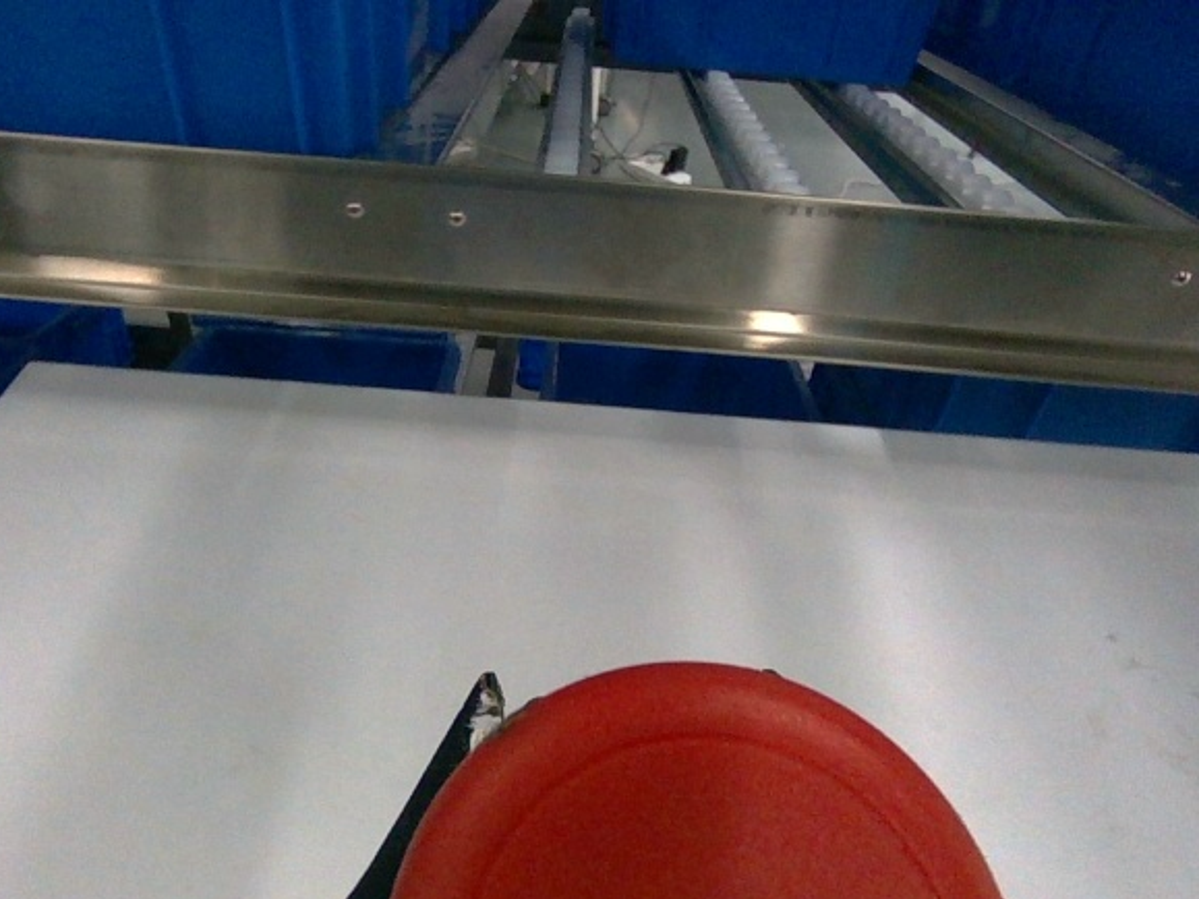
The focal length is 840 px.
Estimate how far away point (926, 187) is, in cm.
64.3
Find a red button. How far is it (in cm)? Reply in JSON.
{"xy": [700, 871], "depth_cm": 7.1}
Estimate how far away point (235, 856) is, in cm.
36.8
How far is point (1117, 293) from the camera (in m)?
0.483
